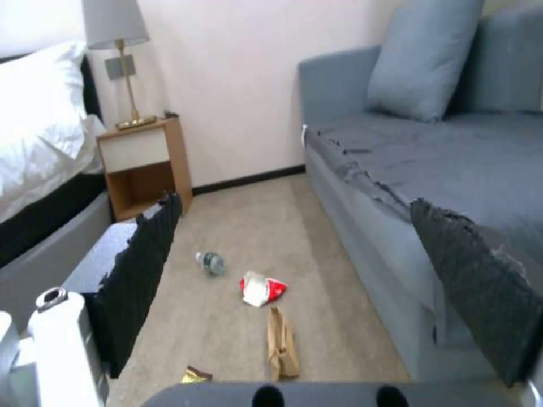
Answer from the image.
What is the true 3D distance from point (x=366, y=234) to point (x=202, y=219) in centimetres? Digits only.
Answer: 110
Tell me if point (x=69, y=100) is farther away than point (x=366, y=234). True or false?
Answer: True.
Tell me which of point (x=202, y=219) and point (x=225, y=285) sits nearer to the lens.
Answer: point (x=225, y=285)
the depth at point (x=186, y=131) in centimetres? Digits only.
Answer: 189
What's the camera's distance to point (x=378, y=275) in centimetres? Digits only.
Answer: 73
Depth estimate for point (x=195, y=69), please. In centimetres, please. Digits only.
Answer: 180
